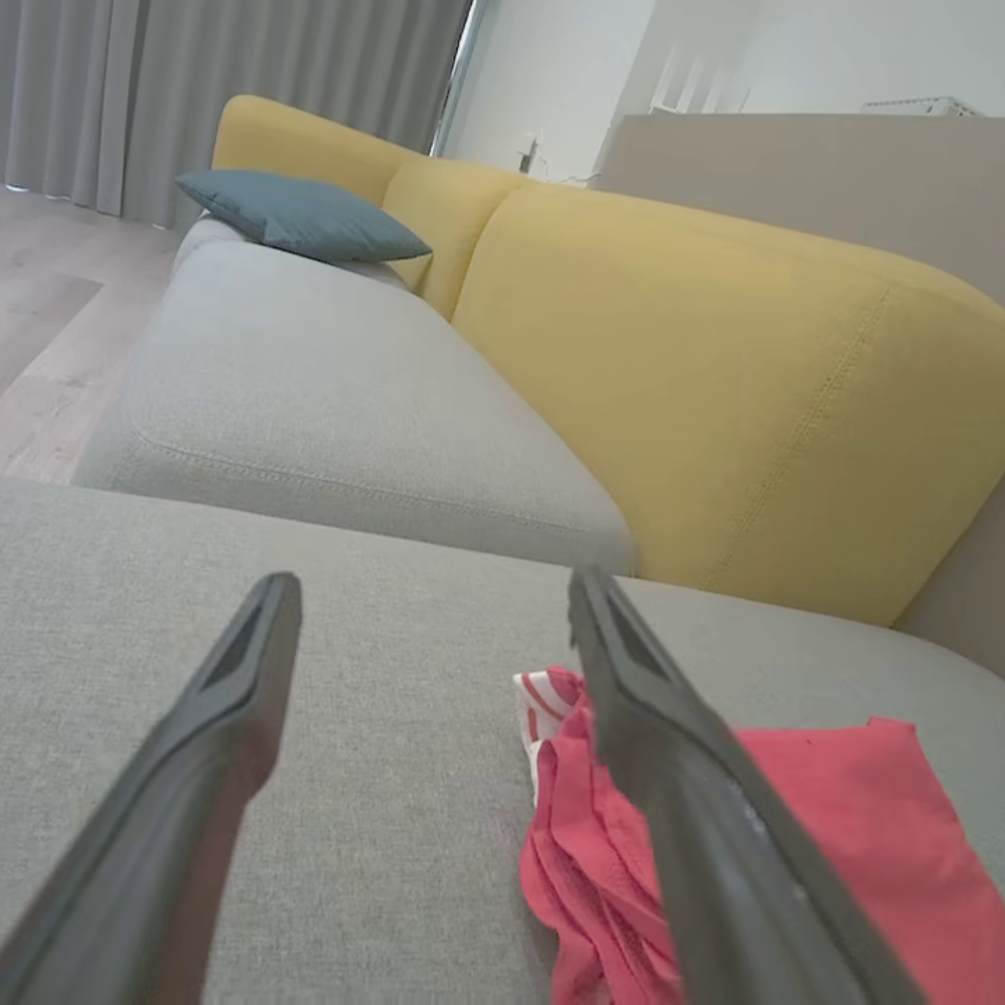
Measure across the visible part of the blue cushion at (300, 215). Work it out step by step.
Physical size ≈ 65.6 cm
Edges: (176, 181), (430, 251)
Size in pixels = √((430 − 176)² + (251 − 181)²) = 263 px
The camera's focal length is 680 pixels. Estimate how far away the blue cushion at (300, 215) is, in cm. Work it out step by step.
Depth = focal length × physical size ÷ size in pixels = 680 × 65.6 ÷ 263 = 169.6 cm
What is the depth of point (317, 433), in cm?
63.8
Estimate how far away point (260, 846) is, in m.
0.225
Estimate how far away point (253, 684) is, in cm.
8.2
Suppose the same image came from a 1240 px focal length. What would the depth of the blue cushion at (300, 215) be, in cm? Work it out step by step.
Depth = focal length × physical size ÷ size in pixels = 1240 × 65.6 ÷ 263 = 309.3 cm
